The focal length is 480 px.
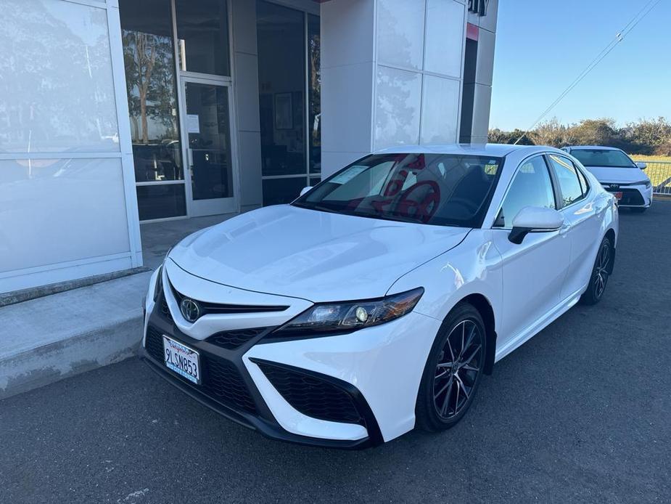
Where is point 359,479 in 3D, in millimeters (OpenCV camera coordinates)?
(121, 1153, 2410)

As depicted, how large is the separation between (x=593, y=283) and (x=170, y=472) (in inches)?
167

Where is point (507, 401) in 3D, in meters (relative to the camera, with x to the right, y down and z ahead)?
(1.14, 0.99, 3.14)

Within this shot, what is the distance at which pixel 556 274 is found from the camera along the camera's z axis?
3.72 meters

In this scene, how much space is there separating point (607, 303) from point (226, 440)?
4.30m

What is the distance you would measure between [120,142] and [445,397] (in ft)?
12.6

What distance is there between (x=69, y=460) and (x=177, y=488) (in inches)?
26.5

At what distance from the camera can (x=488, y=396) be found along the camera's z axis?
321 centimetres

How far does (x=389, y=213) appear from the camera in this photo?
10.9 feet

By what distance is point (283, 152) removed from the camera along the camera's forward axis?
970cm

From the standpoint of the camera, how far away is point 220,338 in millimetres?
2287

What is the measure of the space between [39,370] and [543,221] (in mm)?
3498

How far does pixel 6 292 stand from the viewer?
4105 millimetres

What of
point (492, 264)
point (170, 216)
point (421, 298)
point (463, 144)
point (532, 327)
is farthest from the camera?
point (170, 216)

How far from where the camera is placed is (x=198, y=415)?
294 centimetres

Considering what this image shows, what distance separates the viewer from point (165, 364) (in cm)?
259

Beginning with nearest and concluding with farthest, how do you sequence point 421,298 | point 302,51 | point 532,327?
point 421,298
point 532,327
point 302,51

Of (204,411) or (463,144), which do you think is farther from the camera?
(463,144)

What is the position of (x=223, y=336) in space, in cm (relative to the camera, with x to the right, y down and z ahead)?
(-53, 40, 228)

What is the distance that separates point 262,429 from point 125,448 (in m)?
1.01

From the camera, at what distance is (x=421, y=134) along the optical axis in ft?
26.7

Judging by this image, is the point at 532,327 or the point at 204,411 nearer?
the point at 204,411
